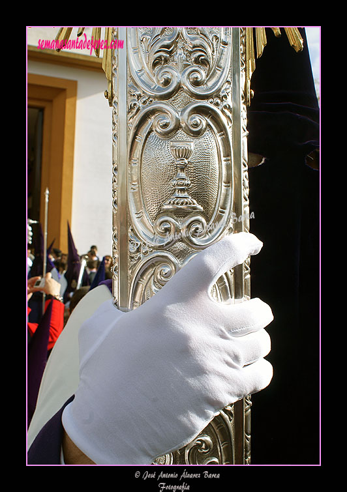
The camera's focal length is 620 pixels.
Prompt: Tell me if the embossed silver panel is wider than 6.6 centimeters. (yes/no)
Response: Yes

Prompt: Tell me if the white glove is wider than 8 centimeters. (yes/no)
Response: Yes

